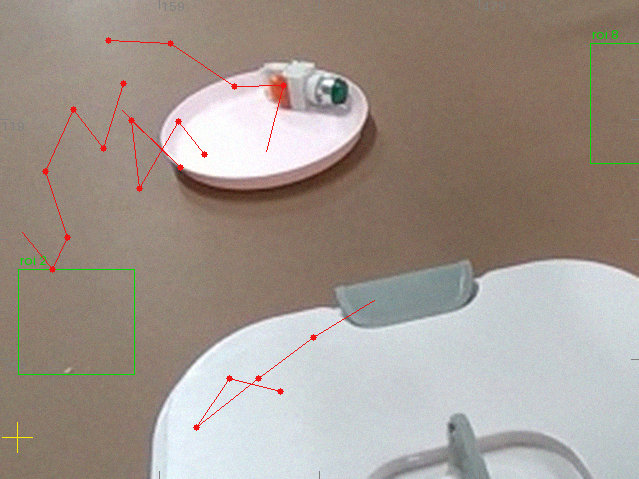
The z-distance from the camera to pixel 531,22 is 0.97 m.
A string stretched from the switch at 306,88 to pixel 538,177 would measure 0.24 m.
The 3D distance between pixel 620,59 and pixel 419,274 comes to 0.55 m.
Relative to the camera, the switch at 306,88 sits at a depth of 0.88 m.
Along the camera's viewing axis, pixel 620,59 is 0.88 m out.
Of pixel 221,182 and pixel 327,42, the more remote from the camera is pixel 327,42.
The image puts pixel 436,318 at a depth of 0.41 m.
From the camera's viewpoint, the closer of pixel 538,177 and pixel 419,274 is pixel 419,274.
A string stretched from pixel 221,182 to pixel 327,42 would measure 0.27 m.
